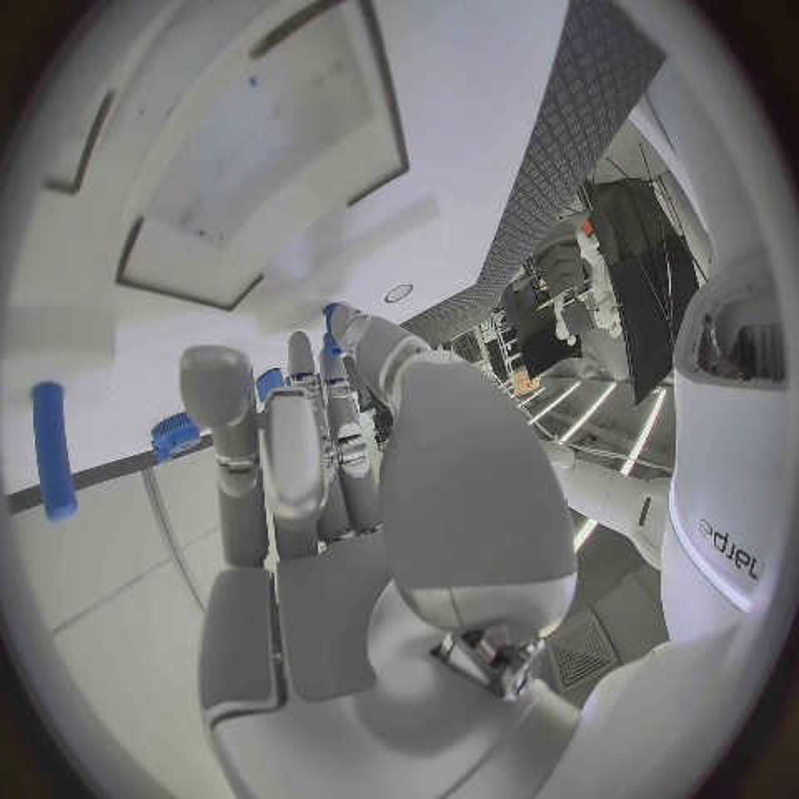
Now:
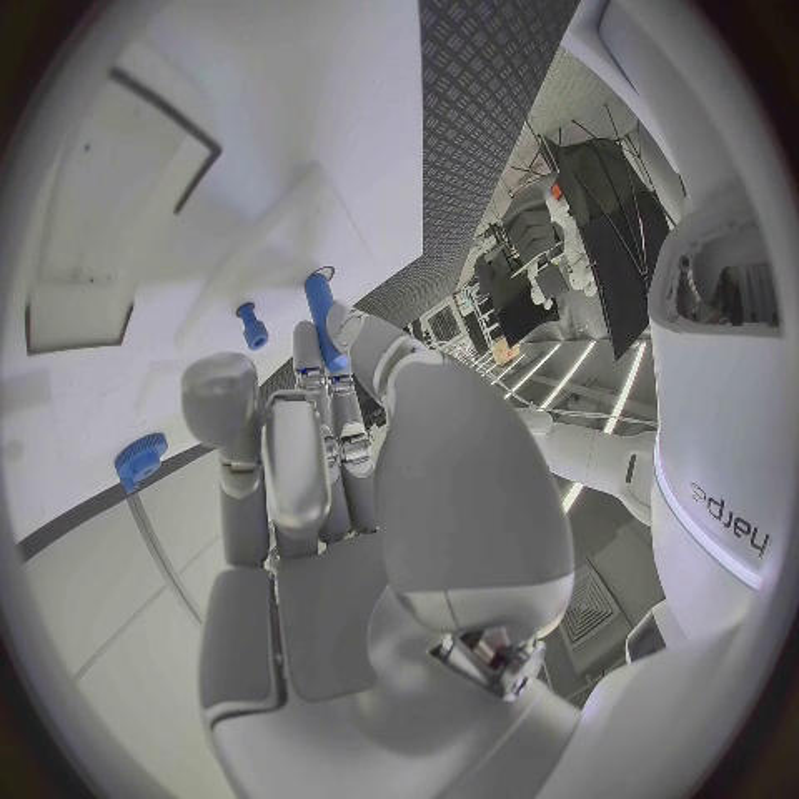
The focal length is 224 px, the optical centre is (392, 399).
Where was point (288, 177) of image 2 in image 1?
[412, 200]
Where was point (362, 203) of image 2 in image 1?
[451, 235]
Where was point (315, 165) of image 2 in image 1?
[434, 196]
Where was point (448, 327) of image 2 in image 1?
[471, 351]
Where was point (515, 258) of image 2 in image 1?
[542, 291]
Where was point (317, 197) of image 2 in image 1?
[424, 223]
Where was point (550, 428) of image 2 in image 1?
[571, 463]
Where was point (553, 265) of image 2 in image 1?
[579, 301]
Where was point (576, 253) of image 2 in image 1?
[603, 292]
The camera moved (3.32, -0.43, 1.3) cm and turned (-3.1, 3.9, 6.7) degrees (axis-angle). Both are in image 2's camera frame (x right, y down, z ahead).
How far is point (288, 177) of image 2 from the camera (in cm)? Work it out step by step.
Match in image 1: (412, 200)
Lens distortion: too large to triangulate
Estimated depth ≈ 6.2 cm
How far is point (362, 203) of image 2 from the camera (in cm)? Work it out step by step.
Match in image 1: (451, 235)
Lens distortion: too large to triangulate
Estimated depth ≈ 10.0 cm
